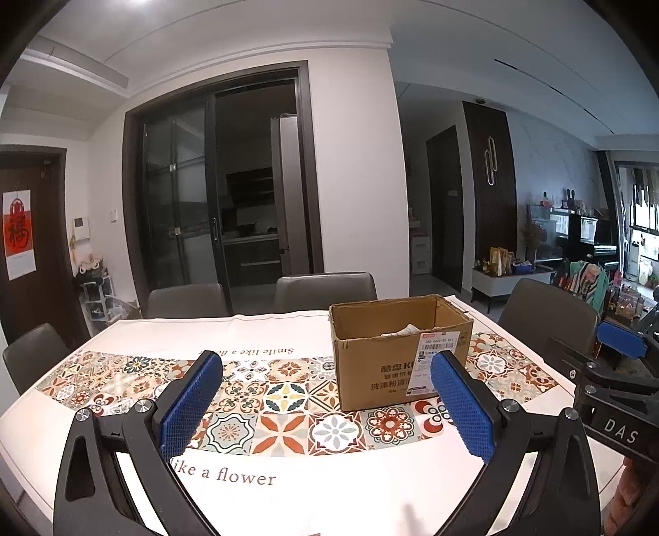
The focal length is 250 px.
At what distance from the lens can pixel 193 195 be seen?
161.7cm

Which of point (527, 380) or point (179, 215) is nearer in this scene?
point (527, 380)

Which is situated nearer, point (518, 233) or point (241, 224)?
point (518, 233)

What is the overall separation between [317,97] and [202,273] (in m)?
1.53

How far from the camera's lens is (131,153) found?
1.41 m

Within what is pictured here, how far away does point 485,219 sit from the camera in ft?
7.68

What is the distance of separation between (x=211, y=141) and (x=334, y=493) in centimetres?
198.7

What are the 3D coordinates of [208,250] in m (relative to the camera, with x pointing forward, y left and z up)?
(1.739, 0.883, 0.227)

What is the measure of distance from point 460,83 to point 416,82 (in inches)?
19.06

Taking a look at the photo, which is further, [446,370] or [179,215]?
[179,215]

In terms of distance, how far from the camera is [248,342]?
68.1cm

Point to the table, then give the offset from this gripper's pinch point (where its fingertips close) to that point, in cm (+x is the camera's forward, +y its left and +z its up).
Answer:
(288, 495), offset (11.2, 4.9, -24.9)

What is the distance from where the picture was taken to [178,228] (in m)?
1.67

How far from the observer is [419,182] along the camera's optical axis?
11.781ft

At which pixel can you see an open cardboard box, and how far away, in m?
(396,355), 0.369 m

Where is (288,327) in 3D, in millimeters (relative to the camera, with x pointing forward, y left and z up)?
(768, 119, -144)

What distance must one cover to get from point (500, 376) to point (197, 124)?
7.193ft

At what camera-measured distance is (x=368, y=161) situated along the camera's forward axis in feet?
4.91

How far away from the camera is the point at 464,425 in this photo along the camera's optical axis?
7.5cm
